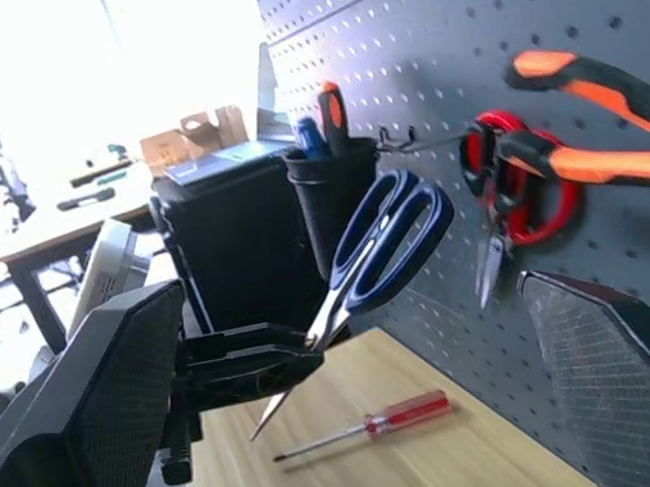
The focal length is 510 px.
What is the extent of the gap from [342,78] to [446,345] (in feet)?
0.951

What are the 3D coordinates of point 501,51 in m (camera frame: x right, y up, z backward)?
(0.106, 0.115, -0.307)

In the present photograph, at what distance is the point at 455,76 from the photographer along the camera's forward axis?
1.163 ft

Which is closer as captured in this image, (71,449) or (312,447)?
(71,449)

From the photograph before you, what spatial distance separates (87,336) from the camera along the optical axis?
7.4 centimetres

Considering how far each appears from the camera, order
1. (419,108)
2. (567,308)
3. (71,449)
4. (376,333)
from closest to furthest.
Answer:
(71,449), (567,308), (419,108), (376,333)

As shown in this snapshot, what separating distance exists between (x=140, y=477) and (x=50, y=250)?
4.012ft

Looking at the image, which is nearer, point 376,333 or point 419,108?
point 419,108

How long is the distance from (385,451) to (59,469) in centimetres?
44.2

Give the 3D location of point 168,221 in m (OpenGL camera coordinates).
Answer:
(-0.259, 0.036, -0.824)

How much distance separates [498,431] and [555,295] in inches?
15.87

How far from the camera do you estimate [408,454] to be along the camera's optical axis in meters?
0.451

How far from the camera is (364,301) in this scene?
241 mm

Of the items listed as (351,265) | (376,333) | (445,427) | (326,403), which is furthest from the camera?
(376,333)

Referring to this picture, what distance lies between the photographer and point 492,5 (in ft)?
0.984

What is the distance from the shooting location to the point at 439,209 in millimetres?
223

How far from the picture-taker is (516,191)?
12.54 inches

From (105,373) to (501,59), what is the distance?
0.306 metres

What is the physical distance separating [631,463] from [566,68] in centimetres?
18.3

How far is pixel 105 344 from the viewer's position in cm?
7.2

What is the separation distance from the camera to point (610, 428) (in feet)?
0.257

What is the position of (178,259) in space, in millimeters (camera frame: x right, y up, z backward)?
(-252, -28, -856)
